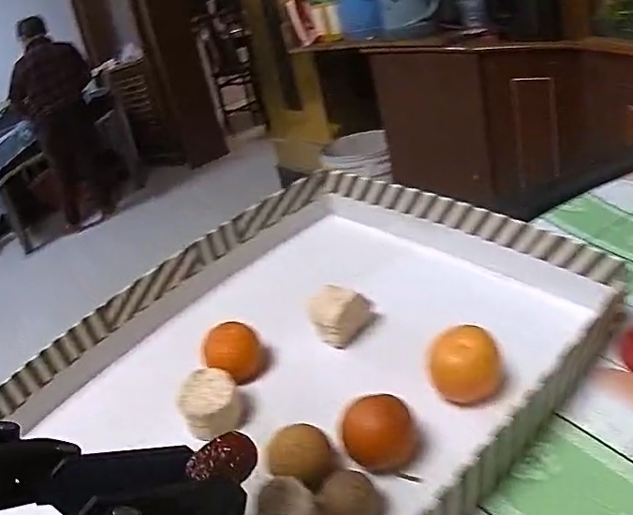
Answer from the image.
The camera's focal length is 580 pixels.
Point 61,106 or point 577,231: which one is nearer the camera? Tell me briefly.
point 577,231

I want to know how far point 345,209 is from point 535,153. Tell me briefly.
1.200 metres

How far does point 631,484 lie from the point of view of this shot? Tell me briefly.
It's 0.186 metres away.

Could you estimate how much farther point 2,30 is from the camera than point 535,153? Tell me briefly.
Estimated 2.515 metres.

